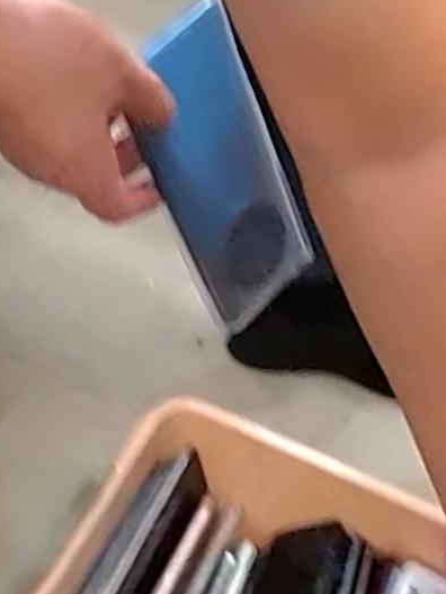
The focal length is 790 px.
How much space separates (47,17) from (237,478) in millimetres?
394

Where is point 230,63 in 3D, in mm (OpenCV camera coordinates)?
(2, -120, 450)

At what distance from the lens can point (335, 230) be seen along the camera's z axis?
1.199 ft

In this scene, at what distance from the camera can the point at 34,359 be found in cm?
83.5

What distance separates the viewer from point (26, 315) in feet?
2.94

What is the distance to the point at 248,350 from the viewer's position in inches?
33.90

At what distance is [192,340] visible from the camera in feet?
2.83

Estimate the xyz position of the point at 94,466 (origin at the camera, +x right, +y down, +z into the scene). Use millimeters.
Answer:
(-133, 174, 783)

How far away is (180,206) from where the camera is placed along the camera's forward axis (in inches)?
17.64

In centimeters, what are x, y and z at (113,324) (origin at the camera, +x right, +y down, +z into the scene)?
(-12.6, 3.4, 89.6)

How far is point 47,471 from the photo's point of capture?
2.592 ft

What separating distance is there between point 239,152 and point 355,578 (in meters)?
0.31

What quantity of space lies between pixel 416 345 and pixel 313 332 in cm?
44.1

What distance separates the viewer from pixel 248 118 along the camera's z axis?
468 millimetres

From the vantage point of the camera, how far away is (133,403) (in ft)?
2.65

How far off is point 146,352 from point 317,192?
0.52m
